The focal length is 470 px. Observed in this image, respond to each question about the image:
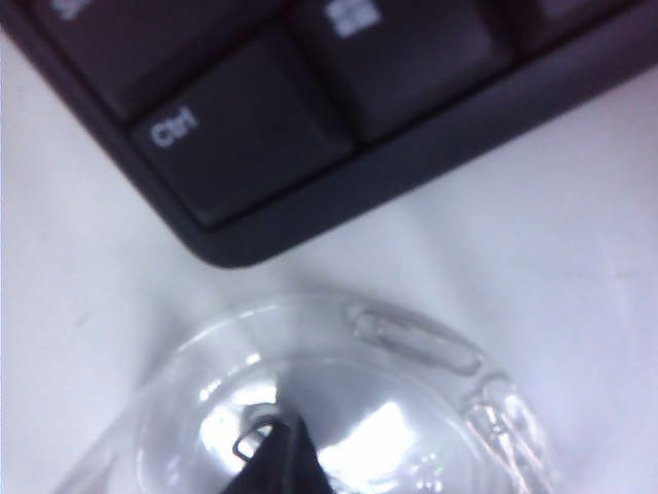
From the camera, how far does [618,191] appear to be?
7.7cm

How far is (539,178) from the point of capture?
0.256 ft

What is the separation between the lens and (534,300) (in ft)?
0.279

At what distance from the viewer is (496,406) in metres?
0.093

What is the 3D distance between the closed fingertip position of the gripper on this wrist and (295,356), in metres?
0.016

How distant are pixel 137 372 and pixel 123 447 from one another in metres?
0.021

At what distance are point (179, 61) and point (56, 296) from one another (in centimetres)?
6.5

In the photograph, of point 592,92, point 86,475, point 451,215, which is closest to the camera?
point 592,92

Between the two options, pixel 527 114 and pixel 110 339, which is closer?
pixel 527 114

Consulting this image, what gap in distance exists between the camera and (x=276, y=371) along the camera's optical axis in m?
0.096

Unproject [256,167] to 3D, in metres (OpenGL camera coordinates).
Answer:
(-0.011, 0.011, -0.063)

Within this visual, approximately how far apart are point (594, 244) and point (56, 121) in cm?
9.7

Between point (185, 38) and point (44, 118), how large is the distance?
0.045 meters

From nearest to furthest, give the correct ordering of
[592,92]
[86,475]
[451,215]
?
[592,92] < [451,215] < [86,475]

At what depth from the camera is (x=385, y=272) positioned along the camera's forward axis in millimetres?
87

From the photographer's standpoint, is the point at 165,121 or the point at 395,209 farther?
the point at 395,209

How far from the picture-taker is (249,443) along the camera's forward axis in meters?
0.103

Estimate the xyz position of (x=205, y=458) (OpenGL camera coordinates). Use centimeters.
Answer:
(-3.0, -4.7, -10.6)

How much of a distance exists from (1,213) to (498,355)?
0.330 feet

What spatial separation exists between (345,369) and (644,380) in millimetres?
56

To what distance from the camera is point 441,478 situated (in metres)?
0.101

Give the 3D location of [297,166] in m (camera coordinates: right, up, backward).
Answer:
(-0.005, 0.011, -0.062)

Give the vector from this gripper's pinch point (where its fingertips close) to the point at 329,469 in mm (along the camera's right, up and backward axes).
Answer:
(7, -11, -8)

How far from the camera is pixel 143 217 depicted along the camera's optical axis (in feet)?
0.291

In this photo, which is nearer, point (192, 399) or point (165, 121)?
point (165, 121)

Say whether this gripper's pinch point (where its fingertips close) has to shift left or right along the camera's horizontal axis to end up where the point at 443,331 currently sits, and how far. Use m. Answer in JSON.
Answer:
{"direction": "right", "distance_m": 0.029}
